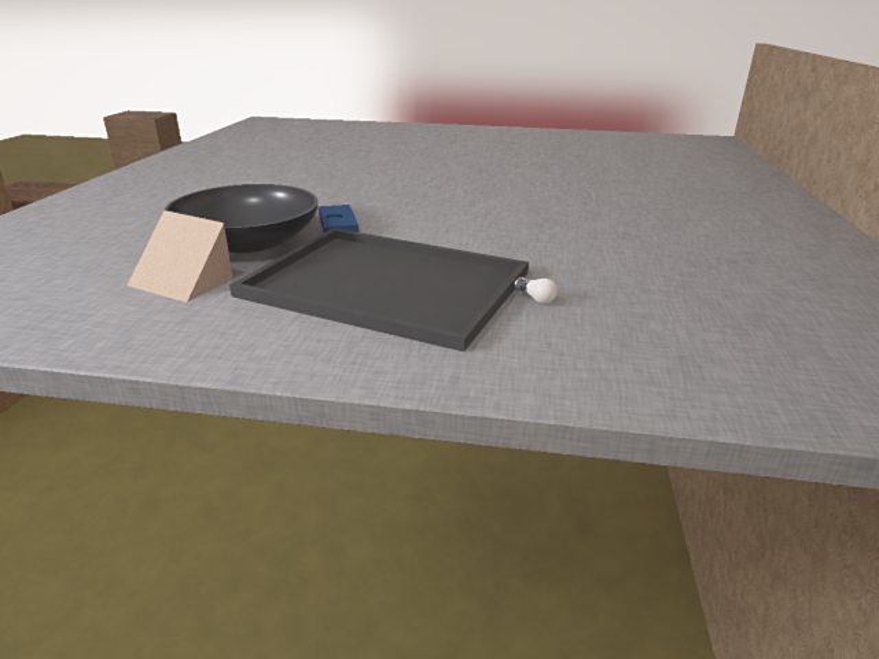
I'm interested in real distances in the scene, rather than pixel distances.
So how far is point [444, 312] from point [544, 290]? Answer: 10 cm
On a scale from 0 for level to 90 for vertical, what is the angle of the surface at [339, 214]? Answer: 3°
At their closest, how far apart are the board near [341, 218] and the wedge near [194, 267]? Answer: 16 cm
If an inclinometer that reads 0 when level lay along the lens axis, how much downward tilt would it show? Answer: 29°
